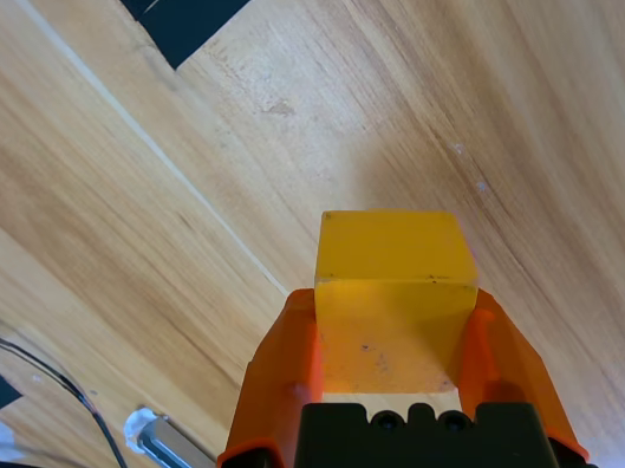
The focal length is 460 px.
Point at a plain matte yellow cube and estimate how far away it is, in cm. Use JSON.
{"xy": [396, 270], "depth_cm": 11.9}
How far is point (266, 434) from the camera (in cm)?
9.0
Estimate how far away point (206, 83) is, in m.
0.177
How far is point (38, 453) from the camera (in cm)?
29.0
